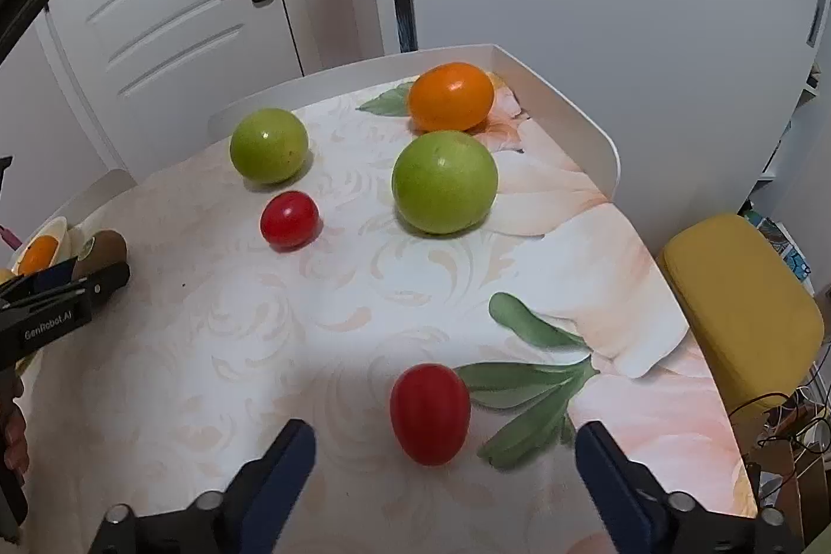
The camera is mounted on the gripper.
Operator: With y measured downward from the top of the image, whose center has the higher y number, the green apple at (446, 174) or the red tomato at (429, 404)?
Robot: The red tomato.
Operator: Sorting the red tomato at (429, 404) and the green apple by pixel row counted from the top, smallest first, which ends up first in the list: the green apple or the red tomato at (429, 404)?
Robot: The green apple.
